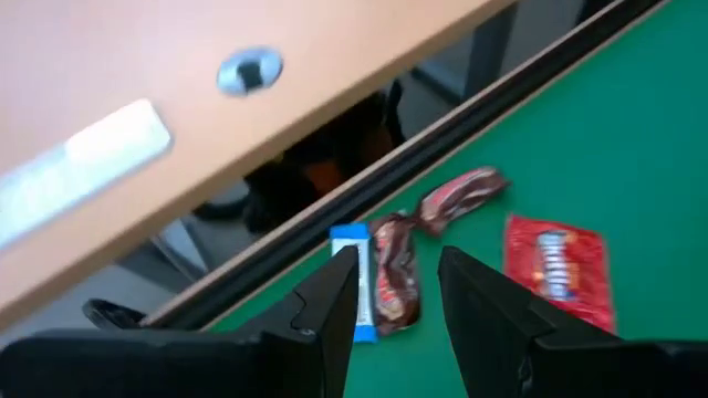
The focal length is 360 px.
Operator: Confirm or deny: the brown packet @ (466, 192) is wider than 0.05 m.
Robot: no
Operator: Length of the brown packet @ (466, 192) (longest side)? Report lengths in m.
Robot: 0.079
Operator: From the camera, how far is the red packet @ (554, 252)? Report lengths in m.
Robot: 0.273
